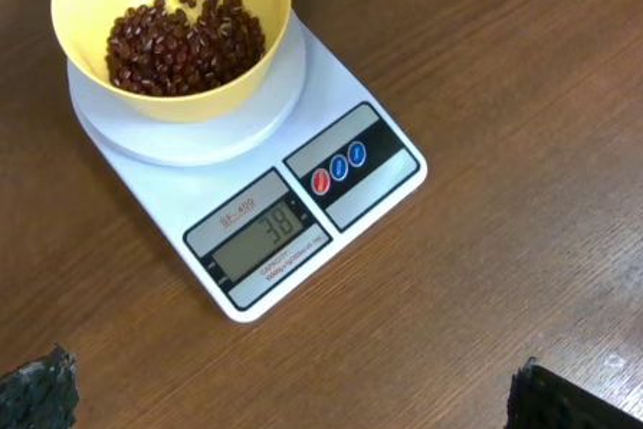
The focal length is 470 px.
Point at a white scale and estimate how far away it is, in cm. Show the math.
Pixel: (262, 184)
Endpoints: (144, 207), (332, 55)
Size in the image = sqrt((332 - 144)^2 + (207 - 55)^2) = 242 px
Actual size: about 15.1 cm
Depth = focal length * actual size / size in the image = 470 * 15.1 / 242 = 29.3 cm
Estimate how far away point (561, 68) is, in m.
0.33
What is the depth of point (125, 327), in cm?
26.9
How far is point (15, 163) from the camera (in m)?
0.29
